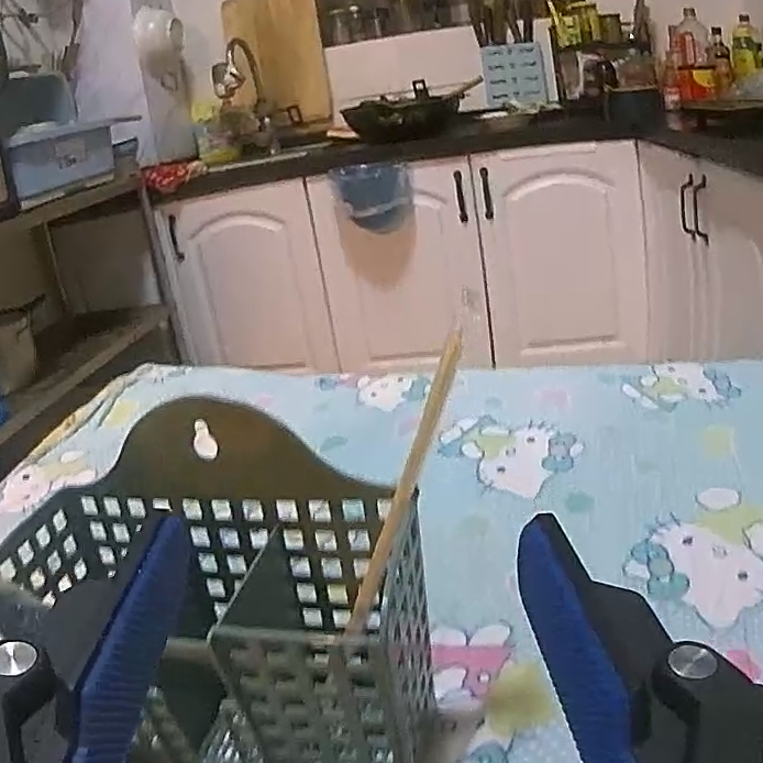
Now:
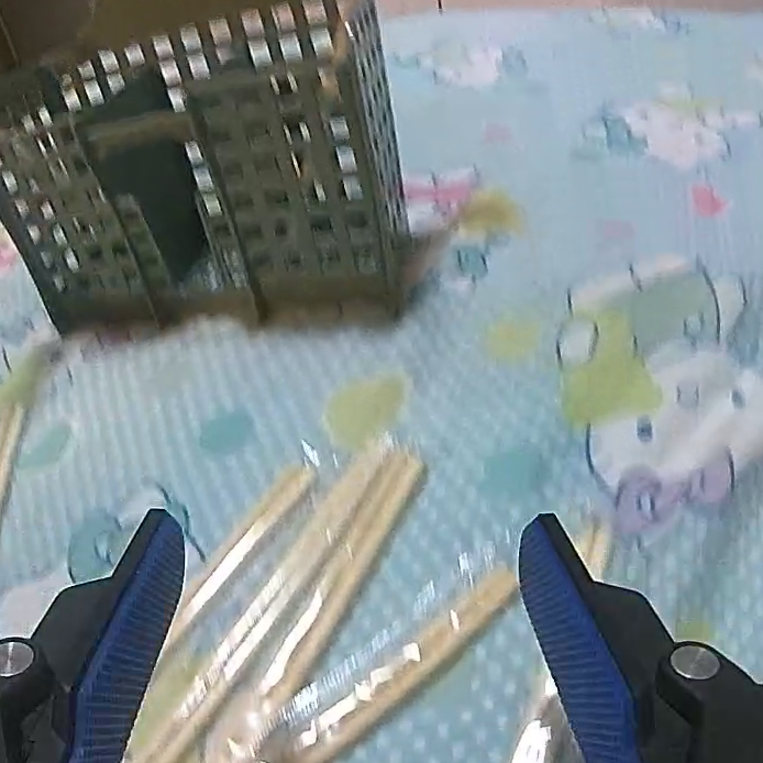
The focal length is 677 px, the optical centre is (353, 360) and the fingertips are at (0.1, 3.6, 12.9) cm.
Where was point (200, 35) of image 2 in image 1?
[233, 510]
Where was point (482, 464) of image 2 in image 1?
out of view
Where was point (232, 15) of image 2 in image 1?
[266, 501]
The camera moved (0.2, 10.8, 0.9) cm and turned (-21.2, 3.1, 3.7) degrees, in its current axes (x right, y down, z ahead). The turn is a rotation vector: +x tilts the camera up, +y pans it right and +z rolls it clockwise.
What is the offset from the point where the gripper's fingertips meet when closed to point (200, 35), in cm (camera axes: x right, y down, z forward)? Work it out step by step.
Match in image 1: (233, 510)
Lens distortion: too large to triangulate
Estimated depth ≈ 27.4 cm
Right of the camera ≈ -6.9 cm
Down from the camera ≈ -14.6 cm
From the fingertips = (right, down, depth) − fingertips = (-6.9, -14.6, 27.4) − (0.1, 3.6, 12.9) = (-7.0, -18.2, 14.5) cm
Would closing now pinch that exact spot? no
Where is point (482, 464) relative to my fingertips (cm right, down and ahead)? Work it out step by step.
Match in image 1: out of view, so can't triangulate
Estimated depth ≈ 21.0 cm
Right of the camera = (x − centre x) × depth ÷ focal length = (482 − 353) × 21.0 ÷ 677 = 4.0 cm
Down from the camera = (y − centre y) × depth ÷ focal length = (464 − 360) × 21.0 ÷ 677 = 3.2 cm
From the fingertips = (right, down, depth) − fingertips = (4.0, 3.2, 21.0) − (0.1, 3.6, 12.9) = (3.9, -0.4, 8.1) cm
Would closing now pinch that exact spot? no
